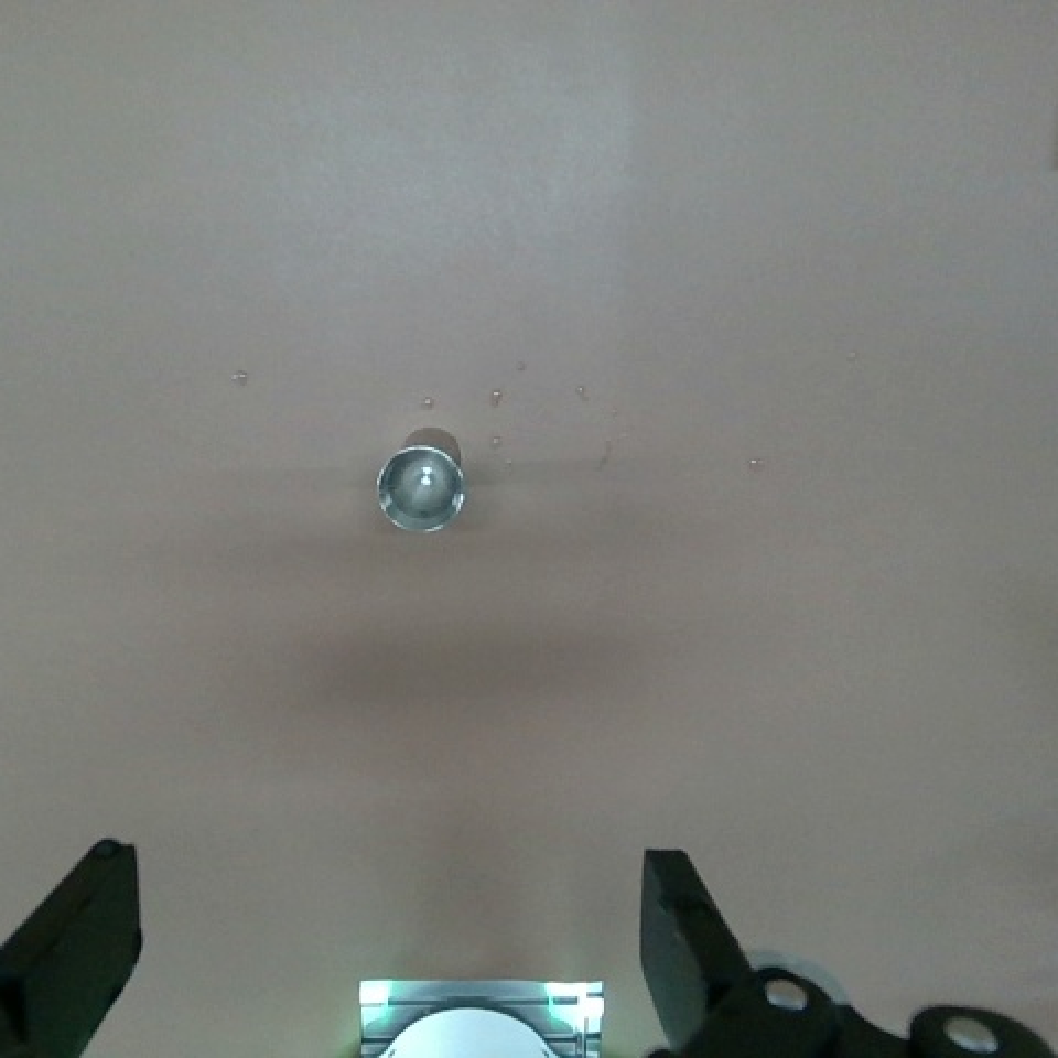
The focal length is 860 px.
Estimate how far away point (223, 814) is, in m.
0.656
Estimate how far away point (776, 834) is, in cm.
66.2
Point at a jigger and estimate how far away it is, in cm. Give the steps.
Pixel: (419, 483)
Endpoints: (420, 446), (420, 532)
Span in the image = 532 - 446 = 86 px
True span ≈ 5.6 cm
Depth = focal length × true span / span in the image = 860 × 5.6 / 86 = 56.0 cm
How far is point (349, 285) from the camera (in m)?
0.551
